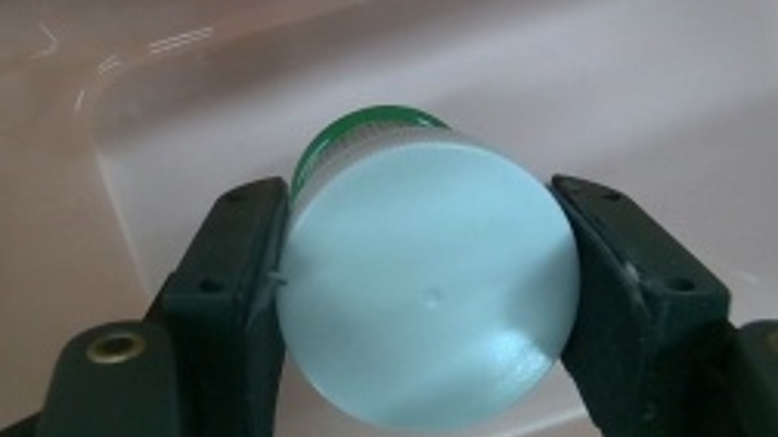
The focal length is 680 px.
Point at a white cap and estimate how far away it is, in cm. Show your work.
Pixel: (429, 264)
Opposite edges: (283, 278), (578, 278)
Size in the image = 578 - 283 = 295 px
Physical size ≈ 3.9 cm
Distance from the camera = focal length · physical size / size in the image = 680 · 3.9 / 295 = 9.0 cm
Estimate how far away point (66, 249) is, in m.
0.16
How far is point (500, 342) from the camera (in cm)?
9.1
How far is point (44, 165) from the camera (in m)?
0.17
